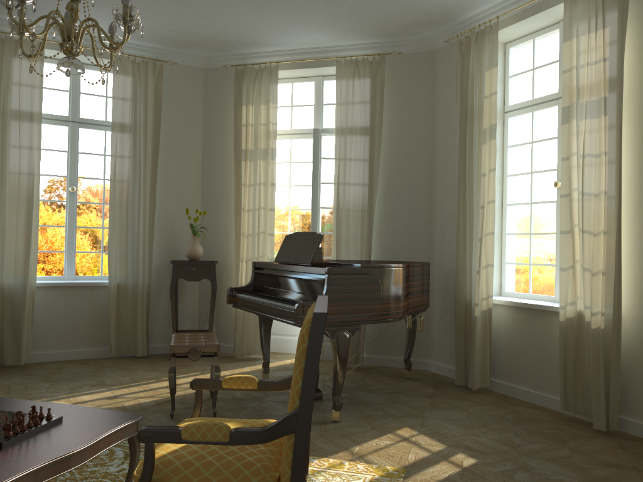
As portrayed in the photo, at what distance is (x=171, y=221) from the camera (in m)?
6.70

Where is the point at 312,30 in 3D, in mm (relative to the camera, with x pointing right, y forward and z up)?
(-96, 5889, 2228)

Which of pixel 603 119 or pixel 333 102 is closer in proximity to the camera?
pixel 603 119

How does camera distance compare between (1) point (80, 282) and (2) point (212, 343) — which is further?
(1) point (80, 282)

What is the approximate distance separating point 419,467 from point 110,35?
3.01m

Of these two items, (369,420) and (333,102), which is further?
(333,102)

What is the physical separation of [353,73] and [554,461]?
14.2ft

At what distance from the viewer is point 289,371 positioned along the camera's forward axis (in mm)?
5845

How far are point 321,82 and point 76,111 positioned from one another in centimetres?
289

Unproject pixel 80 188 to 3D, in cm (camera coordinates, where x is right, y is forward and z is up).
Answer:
(-282, 651, 61)

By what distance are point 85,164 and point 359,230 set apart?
3.31 metres

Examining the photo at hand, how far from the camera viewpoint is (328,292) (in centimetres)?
406

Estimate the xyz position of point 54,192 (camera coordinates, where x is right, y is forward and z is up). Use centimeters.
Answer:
(-306, 638, 56)

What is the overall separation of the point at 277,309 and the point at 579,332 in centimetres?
238

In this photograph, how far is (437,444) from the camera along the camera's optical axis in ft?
12.3

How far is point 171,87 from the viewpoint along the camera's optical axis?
22.0ft

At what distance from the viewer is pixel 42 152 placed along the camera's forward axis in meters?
6.32

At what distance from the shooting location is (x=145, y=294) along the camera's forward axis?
640cm

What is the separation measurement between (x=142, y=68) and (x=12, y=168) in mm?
1776

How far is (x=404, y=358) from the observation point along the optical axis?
5617 mm

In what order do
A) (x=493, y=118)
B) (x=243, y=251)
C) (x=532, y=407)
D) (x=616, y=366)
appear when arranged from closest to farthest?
(x=616, y=366), (x=532, y=407), (x=493, y=118), (x=243, y=251)

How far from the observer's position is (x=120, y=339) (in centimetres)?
634

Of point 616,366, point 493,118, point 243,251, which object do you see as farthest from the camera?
point 243,251
